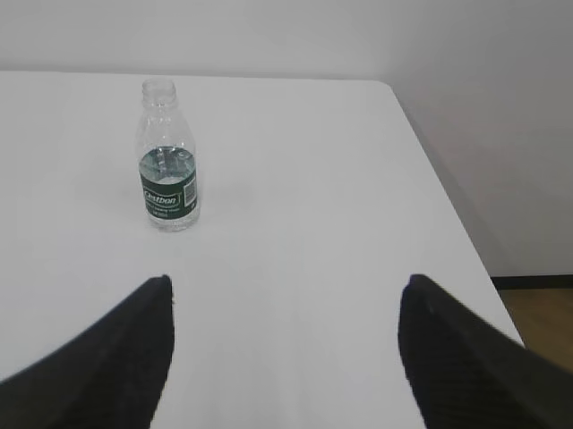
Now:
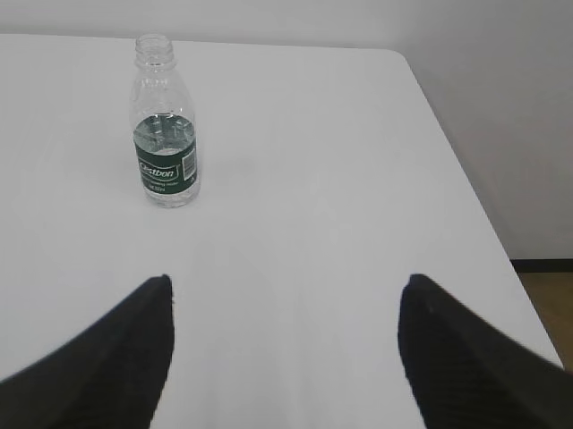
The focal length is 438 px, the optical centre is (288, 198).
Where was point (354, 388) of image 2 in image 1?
[342, 395]
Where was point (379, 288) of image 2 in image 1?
[365, 303]
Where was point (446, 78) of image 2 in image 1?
[431, 105]
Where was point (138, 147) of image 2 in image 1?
[143, 176]
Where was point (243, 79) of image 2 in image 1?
[239, 110]
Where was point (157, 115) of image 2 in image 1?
[160, 148]
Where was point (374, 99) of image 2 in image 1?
[362, 127]
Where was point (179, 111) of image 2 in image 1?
[181, 145]
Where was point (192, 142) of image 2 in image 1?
[193, 172]
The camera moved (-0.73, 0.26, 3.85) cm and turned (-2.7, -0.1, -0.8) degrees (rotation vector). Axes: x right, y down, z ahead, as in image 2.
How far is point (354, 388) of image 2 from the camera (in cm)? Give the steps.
Match in image 1: (342, 395)
Lens distortion: small
Corrected for the turn = (342, 395) rotated by (2.7, 0.1, 0.8) degrees = (339, 371)
Shift in y = 371 - 388 = -17 px
Pixels from centre = 371 - 198 = 173 px
Depth = (focal length × move down - pixels from centre × move ahead) / shift = (438 × 0.26 - 173 × 3.85) / (-17) = (113.88 - 666.05) / (-17) = -552.17 / (-17) = 32.5 cm
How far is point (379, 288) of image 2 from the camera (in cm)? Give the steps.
Match in image 1: (365, 303)
Lens distortion: small
Corrected for the turn = (365, 303) rotated by (2.7, 0.1, 0.8) degrees = (364, 282)
Shift in x = 364 - 379 = -15 px
Pixels from centre = 364 - 288 = 76 px
Depth = (focal length × move right - pixels from centre × move ahead) / shift = (438 × (-0.73) - 76 × 3.85) / (-15) = (-319.74 - 292.6) / (-15) = -612.34 / (-15) = 40.8 cm
